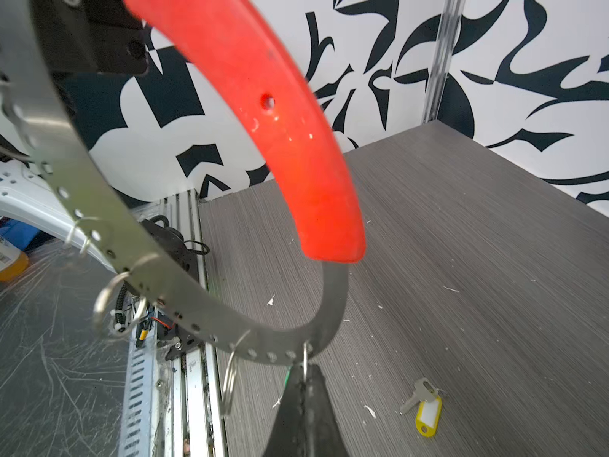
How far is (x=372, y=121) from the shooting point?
2.485 feet

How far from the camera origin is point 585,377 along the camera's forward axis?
1.019 feet

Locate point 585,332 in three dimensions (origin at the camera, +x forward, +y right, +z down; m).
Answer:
(0.343, 0.377, 0.131)

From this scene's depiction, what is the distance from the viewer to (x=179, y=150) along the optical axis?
2.011ft

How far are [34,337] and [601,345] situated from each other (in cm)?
85.8

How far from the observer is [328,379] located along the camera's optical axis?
344mm

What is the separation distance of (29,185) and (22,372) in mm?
280

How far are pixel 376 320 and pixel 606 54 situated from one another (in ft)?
1.853

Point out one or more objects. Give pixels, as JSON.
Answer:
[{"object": "slippery small ring", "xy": [305, 361]}]

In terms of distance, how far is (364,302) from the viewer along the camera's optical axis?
41.1 cm

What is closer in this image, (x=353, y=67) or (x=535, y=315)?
(x=535, y=315)

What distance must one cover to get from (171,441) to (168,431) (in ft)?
0.041

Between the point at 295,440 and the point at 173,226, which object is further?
the point at 173,226

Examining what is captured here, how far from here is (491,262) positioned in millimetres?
429

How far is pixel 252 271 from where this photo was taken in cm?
47.8

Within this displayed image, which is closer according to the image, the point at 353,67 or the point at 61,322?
the point at 61,322

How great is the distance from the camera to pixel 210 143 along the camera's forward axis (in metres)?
0.629

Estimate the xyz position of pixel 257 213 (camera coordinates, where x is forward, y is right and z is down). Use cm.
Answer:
(58.4, -10.7, -3.1)
